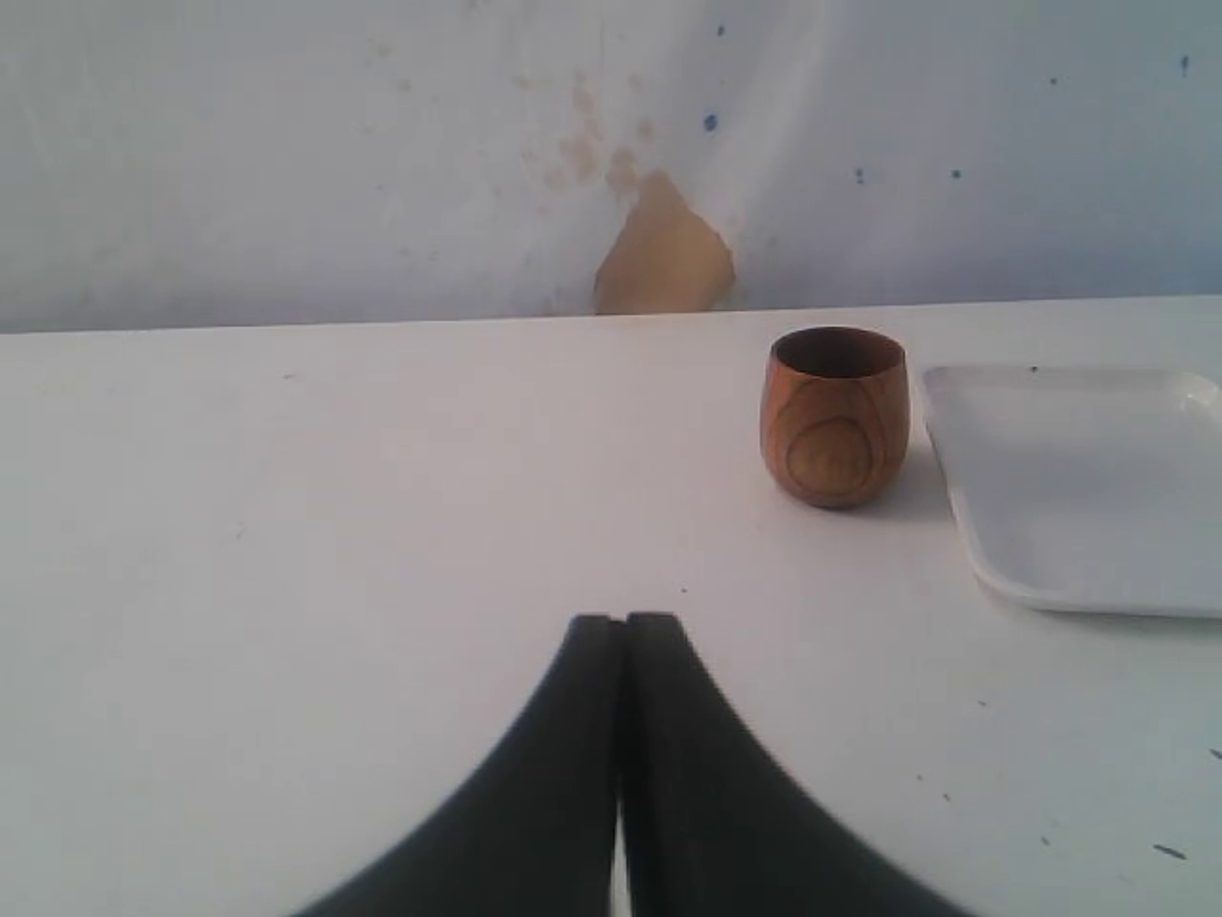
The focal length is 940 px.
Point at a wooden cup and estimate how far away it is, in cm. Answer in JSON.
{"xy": [835, 413], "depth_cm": 45.3}
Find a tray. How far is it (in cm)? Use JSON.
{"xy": [1089, 480], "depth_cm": 49.0}
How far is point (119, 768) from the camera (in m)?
0.348
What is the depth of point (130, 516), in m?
0.505
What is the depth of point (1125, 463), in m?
0.503
